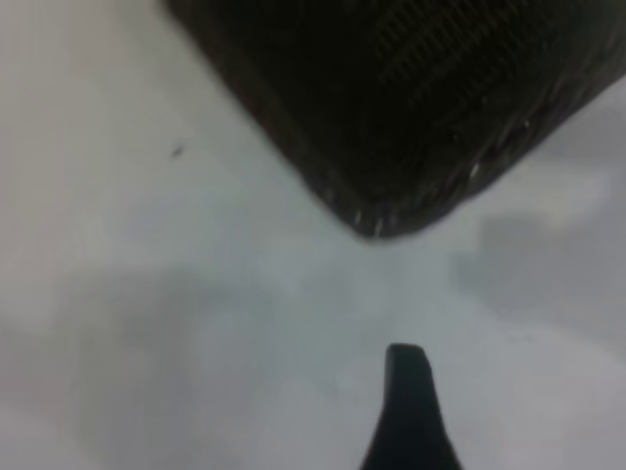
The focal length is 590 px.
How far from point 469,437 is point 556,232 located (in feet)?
0.41

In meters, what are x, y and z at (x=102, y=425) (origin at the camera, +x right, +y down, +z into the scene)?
(-0.142, 0.128, 0.414)

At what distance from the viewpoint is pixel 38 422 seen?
0.43 metres

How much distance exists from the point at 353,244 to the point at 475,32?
5.15 inches

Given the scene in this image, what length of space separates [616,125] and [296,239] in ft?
0.59

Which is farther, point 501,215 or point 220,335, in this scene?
point 220,335

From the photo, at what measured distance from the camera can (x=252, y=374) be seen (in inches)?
14.74

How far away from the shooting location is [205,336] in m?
0.38

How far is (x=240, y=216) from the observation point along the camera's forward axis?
0.37m

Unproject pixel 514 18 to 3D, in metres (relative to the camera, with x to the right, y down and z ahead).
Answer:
(0.106, -0.114, 0.307)

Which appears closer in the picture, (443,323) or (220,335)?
(443,323)

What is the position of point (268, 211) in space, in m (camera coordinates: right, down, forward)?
(-0.024, -0.017, 0.360)

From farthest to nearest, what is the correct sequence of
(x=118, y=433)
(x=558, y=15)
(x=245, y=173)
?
(x=118, y=433)
(x=245, y=173)
(x=558, y=15)

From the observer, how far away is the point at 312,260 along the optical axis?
13.97 inches

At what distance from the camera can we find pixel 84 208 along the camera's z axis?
39.8 centimetres

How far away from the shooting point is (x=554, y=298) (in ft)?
1.04

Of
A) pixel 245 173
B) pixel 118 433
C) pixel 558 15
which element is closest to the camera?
pixel 558 15

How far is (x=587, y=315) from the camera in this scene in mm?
313

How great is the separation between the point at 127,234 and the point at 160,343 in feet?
0.24

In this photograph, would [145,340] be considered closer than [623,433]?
No

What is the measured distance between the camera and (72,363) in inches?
16.36

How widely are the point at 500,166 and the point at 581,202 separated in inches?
4.28

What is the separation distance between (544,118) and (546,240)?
0.370 ft
